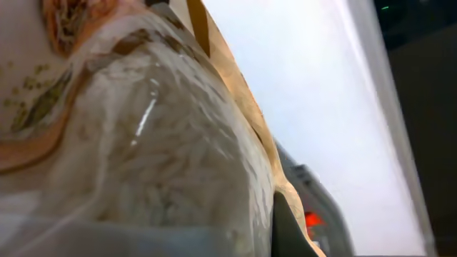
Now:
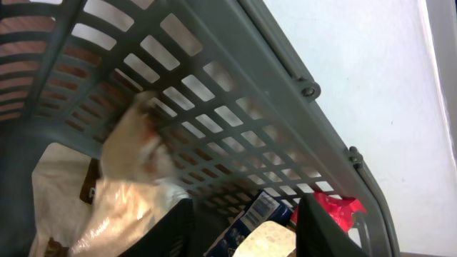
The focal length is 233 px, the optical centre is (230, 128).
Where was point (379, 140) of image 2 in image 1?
[331, 153]
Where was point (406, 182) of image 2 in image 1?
[360, 190]
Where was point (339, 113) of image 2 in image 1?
[293, 130]
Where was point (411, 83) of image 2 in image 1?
[351, 102]
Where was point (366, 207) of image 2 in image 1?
[322, 220]
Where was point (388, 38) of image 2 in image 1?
[326, 63]
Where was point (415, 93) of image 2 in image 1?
[355, 110]
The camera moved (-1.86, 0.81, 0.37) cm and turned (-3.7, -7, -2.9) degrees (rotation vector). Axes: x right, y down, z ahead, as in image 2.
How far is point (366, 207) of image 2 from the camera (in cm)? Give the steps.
Same point in image 1: (322, 220)
Lens distortion: small
Corrected for the turn = (322, 220) rotated by (3.7, 7, 2.9) degrees = (349, 213)
Shift in x = 349 - 366 = -17 px
Pixels from centre = 349 - 230 = 119 px
Depth = (focal length * move right - pixels from centre * move ahead) / shift = (233 * (-1.86) - 119 * 0.37) / (-17) = (-433.38 - 44.03) / (-17) = -477.41 / (-17) = 28.1 cm
